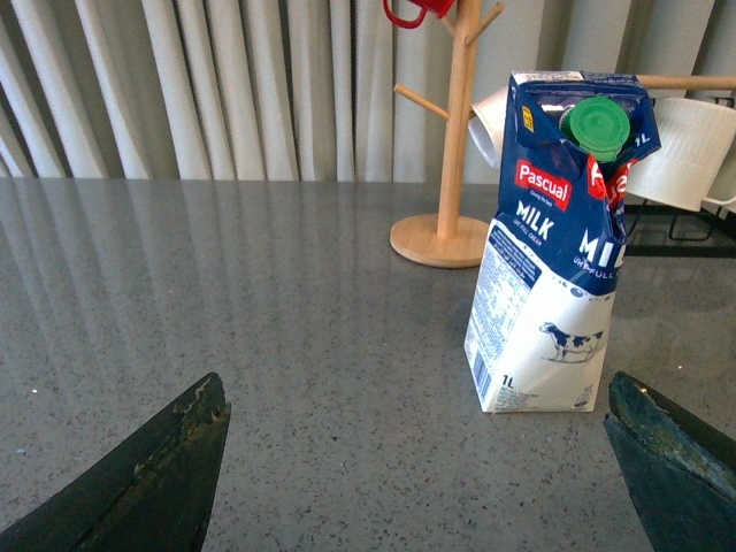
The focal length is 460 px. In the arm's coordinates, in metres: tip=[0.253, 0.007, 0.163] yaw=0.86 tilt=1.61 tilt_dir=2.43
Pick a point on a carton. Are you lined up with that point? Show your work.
Carton: at (558, 242)
Where the gripper would land if it went straight down: below the image
Error right in the image ≈ 0.093 m
Error up in the image ≈ 0.142 m
Image right, in the arm's axes = (cos(yaw), sin(yaw)) = (cos(0.86), sin(0.86)) = (0.652, 0.758)
Image up, in the arm's axes = (-sin(yaw), cos(yaw)) = (-0.758, 0.652)
Move = error right × image right + error up × image up = 0.093 × (0.652, 0.758) + 0.142 × (-0.758, 0.652) = (-0.047, 0.163) m
Goal = tip + move = (0.253, 0.007) + (-0.047, 0.163) = (0.206, 0.170) m
Distance to move = √((-0.047)² + 0.163²) = 0.170 m
Lined up (within 0.02 m)? 0.170 ≥ 0.02, so no
